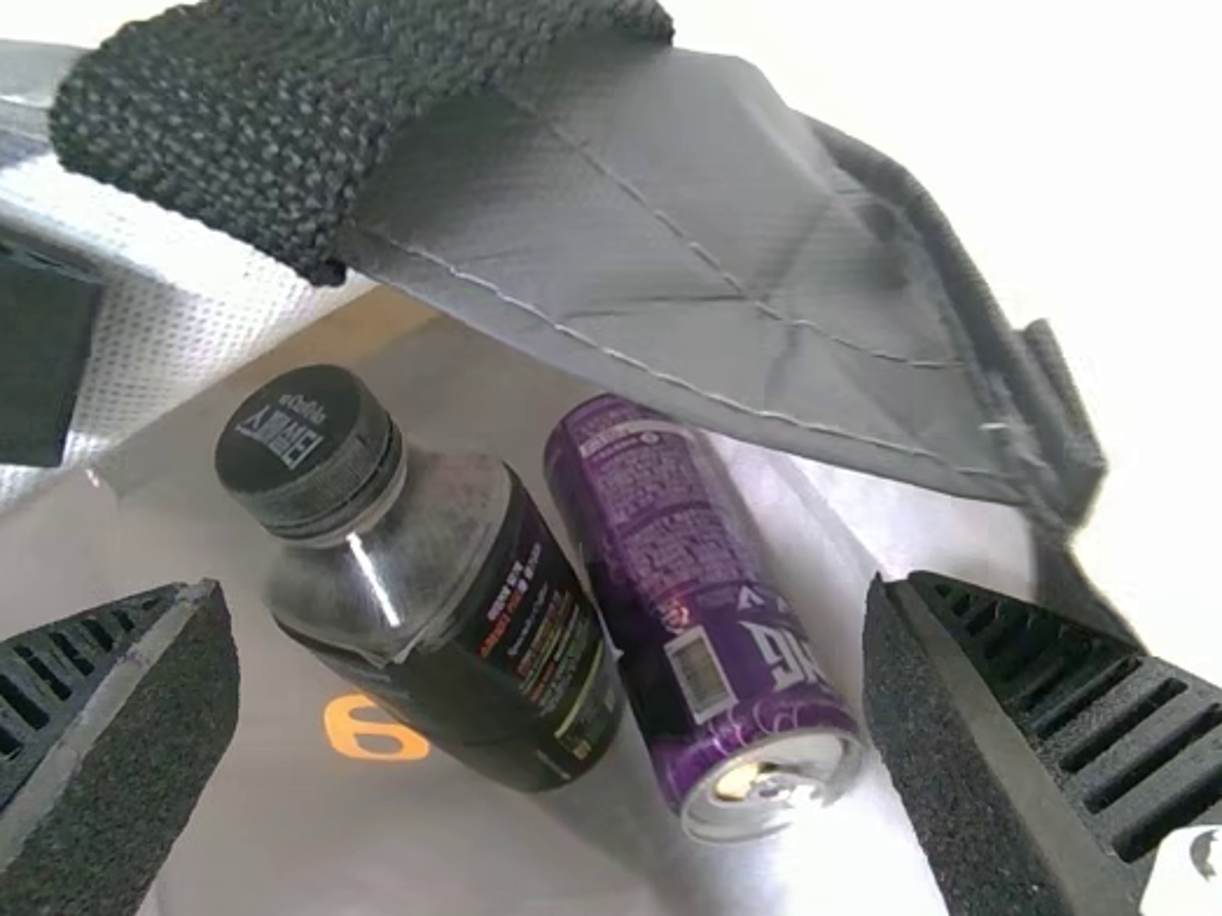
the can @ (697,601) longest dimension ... 16.1 centimeters.
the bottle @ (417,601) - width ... 7.1 centimeters.
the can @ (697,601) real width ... 5.2 centimeters.
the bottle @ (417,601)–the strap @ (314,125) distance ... 16.5 centimeters.
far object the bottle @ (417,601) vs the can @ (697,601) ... The can.
